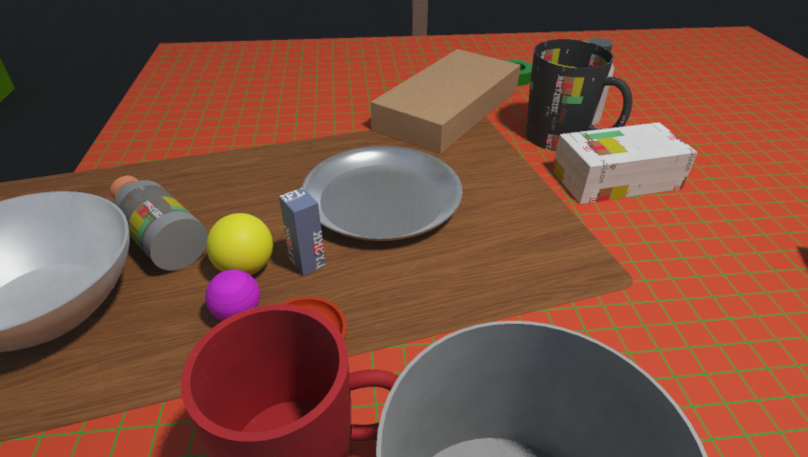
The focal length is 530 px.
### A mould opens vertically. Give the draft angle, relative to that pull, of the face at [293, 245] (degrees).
0

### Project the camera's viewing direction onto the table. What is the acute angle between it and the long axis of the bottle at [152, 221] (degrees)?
45

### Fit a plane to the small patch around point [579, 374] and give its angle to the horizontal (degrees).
89

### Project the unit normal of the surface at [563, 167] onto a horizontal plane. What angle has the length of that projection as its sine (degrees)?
90

